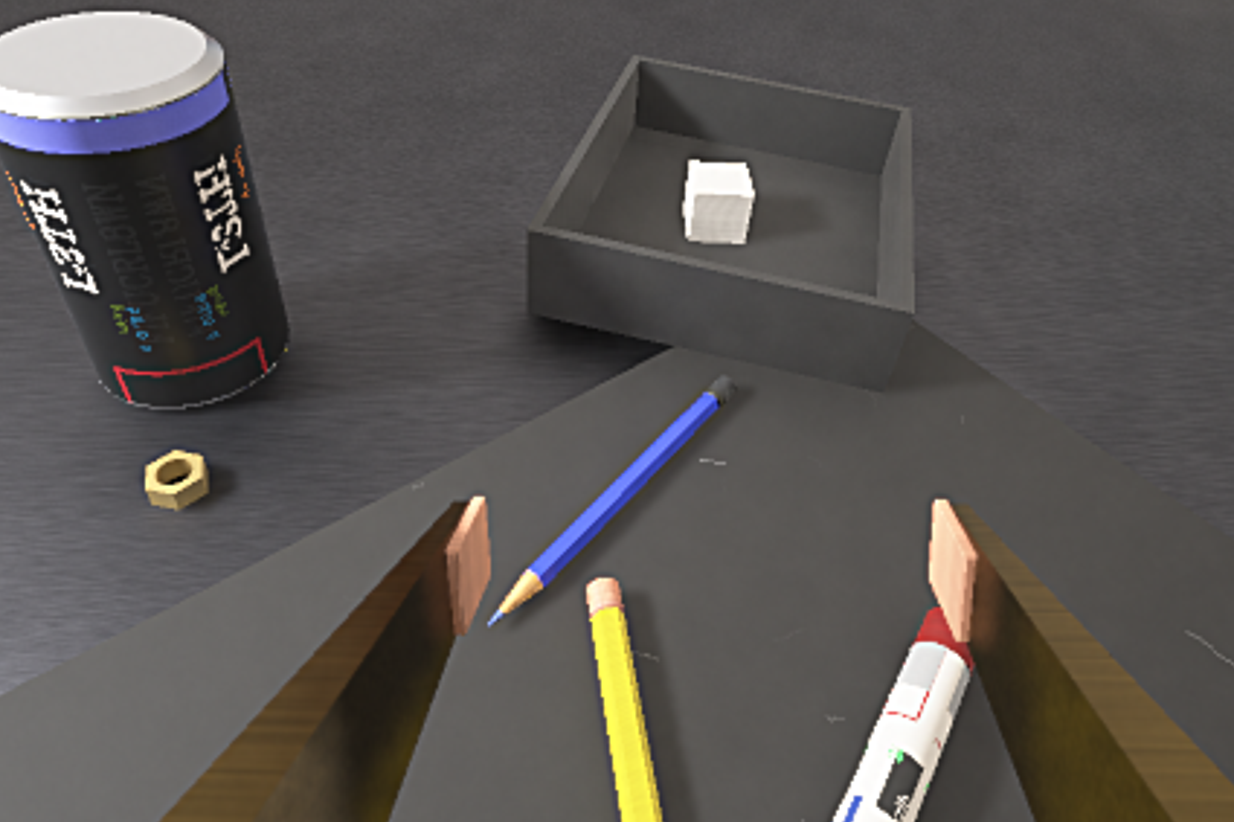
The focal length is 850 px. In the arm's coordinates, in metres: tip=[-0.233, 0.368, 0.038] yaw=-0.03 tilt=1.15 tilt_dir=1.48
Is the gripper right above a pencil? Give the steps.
Pencil: at (625, 724)
Where the gripper would land, going straight down: (652, 774)
Error right in the image ≈ -0.008 m
Error up in the image ≈ 0.011 m
Image right, in the arm's axes = (cos(yaw), sin(yaw)) = (cos(-0.03), sin(-0.03)) = (1.000, -0.030)
Image up, in the arm's axes = (-sin(yaw), cos(yaw)) = (0.030, 1.000)
Move = error right × image right + error up × image up = -0.008 × (1.000, -0.030) + 0.011 × (0.030, 1.000) = (-0.008, 0.011) m
Goal = tip + move = (-0.233, 0.368) + (-0.008, 0.011) = (-0.241, 0.379) m
Length of the move = √((-0.008)² + 0.011²) = 0.014 m
Lined up (within 0.02 m)? 0.014 < 0.02, so yes
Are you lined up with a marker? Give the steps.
Marker: at (901, 747)
Where the gripper would land, going straight down: (652, 774)
Error right in the image ≈ 0.064 m
Error up in the image ≈ 0.007 m
Image right, in the arm's axes = (cos(yaw), sin(yaw)) = (cos(-0.03), sin(-0.03)) = (1.000, -0.030)
Image up, in the arm's axes = (-sin(yaw), cos(yaw)) = (0.030, 1.000)
Move = error right × image right + error up × image up = 0.064 × (1.000, -0.030) + 0.007 × (0.030, 1.000) = (0.064, 0.005) m
Goal = tip + move = (-0.233, 0.368) + (0.064, 0.005) = (-0.169, 0.373) m
Length of the move = √(0.064² + 0.005²) = 0.064 m
Lined up (within 0.02 m)? 0.064 ≥ 0.02, so no
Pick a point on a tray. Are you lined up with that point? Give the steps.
Tray: at (791, 228)
Where the gripper would land, going straight down: (652, 774)
Error right in the image ≈ 0.058 m
Error up in the image ≈ 0.263 m
Image right, in the arm's axes = (cos(yaw), sin(yaw)) = (cos(-0.03), sin(-0.03)) = (1.000, -0.030)
Image up, in the arm's axes = (-sin(yaw), cos(yaw)) = (0.030, 1.000)
Move = error right × image right + error up × image up = 0.058 × (1.000, -0.030) + 0.263 × (0.030, 1.000) = (0.066, 0.261) m
Goal = tip + move = (-0.233, 0.368) + (0.066, 0.261) = (-0.167, 0.629) m
Length of the move = √(0.066² + 0.261²) = 0.269 m
Lined up (within 0.02 m)? 0.269 ≥ 0.02, so no
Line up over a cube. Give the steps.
Cube: at (718, 201)
Where the gripper would land, going straight down: (652, 774)
Error right in the image ≈ 0.018 m
Error up in the image ≈ 0.244 m
Image right, in the arm's axes = (cos(yaw), sin(yaw)) = (cos(-0.03), sin(-0.03)) = (1.000, -0.030)
Image up, in the arm's axes = (-sin(yaw), cos(yaw)) = (0.030, 1.000)
Move = error right × image right + error up × image up = 0.018 × (1.000, -0.030) + 0.244 × (0.030, 1.000) = (0.025, 0.243) m
Goal = tip + move = (-0.233, 0.368) + (0.025, 0.243) = (-0.208, 0.611) m
Length of the move = √(0.025² + 0.243²) = 0.244 m
Already lined up (within 0.02 m)? 0.244 ≥ 0.02, so no
